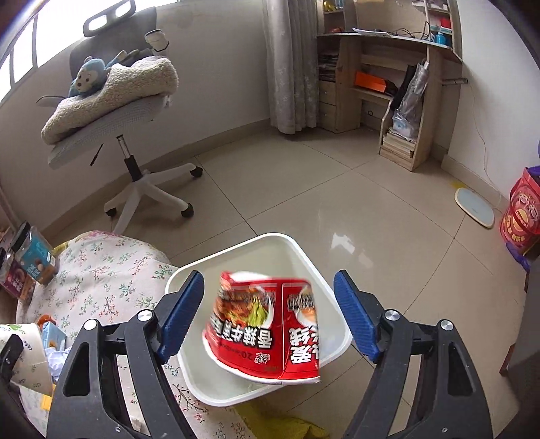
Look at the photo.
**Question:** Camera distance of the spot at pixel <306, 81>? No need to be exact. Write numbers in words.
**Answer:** One thousand sixty-three millimetres.

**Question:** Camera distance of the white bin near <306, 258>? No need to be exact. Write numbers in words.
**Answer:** Three hundred five millimetres.

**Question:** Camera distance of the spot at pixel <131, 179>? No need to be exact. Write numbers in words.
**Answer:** One thousand ninety-four millimetres.

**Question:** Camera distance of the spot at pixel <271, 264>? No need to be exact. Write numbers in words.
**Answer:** Three hundred sixty-nine millimetres.

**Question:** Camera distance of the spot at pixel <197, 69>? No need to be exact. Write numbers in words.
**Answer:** Nine hundred thirty-six millimetres.

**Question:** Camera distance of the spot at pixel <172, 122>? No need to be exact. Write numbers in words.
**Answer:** One thousand sixty-eight millimetres.

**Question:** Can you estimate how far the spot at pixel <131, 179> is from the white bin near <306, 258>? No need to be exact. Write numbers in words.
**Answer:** One thousand two hundred sixty-four millimetres.

